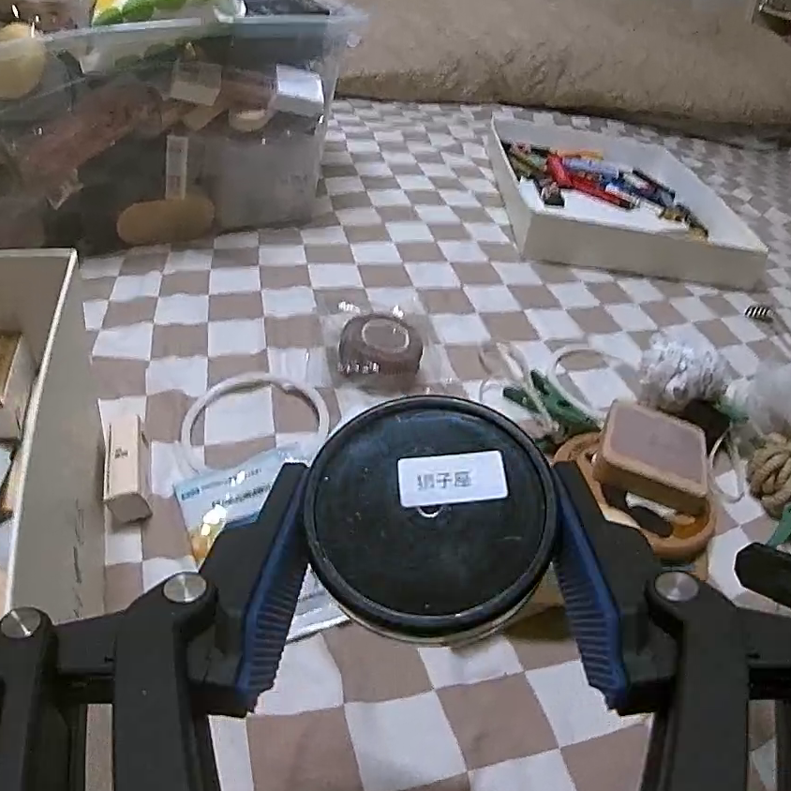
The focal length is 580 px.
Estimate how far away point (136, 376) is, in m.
0.324
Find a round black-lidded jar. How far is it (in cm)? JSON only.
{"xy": [432, 574], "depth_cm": 9.3}
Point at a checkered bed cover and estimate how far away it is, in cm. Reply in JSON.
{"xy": [391, 772], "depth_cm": 16.5}
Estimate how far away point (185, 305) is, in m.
0.392
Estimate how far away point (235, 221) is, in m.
0.505
